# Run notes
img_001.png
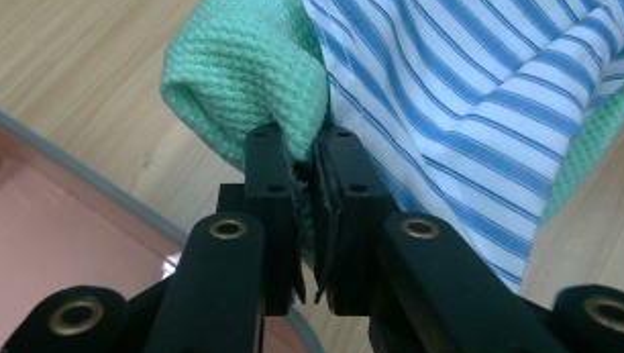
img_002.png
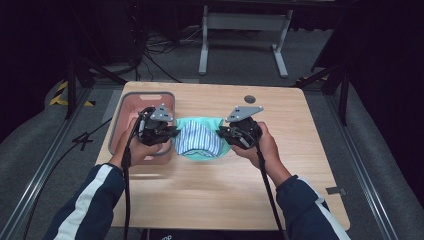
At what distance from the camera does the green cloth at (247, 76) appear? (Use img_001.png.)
9 centimetres.

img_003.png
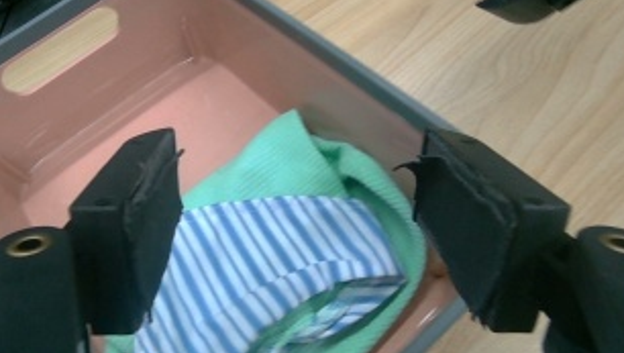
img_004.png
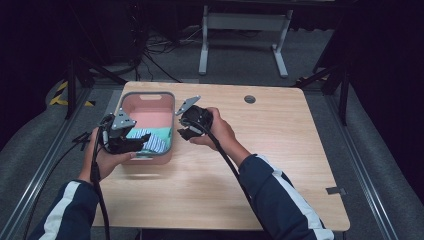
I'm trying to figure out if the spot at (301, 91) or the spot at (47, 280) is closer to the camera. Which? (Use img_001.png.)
The spot at (301, 91).

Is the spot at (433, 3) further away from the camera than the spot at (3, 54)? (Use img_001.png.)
Nope.

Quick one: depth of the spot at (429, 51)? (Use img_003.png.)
32 centimetres.

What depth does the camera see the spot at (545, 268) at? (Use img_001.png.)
24 centimetres.

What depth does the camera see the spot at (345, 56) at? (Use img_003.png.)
21 centimetres.

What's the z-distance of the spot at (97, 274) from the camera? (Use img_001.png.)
24 centimetres.

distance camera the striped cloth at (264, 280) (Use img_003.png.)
22 centimetres.

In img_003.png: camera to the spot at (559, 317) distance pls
7 centimetres.

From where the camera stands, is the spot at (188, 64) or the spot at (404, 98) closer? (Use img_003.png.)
The spot at (404, 98).

